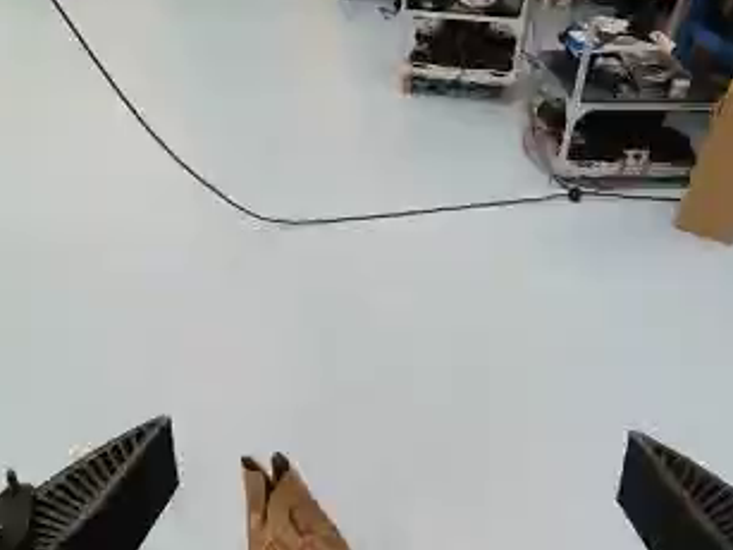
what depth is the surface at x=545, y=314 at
Approx. 1.61 m
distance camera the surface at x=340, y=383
Approx. 1.41 m
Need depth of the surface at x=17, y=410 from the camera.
Approx. 1.36 m
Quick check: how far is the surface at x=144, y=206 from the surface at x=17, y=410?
Approx. 0.94 m
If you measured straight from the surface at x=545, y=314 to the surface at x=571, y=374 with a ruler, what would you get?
Approx. 0.24 m
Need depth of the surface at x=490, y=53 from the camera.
Approx. 2.84 m
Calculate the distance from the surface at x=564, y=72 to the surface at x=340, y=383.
Approx. 1.59 m
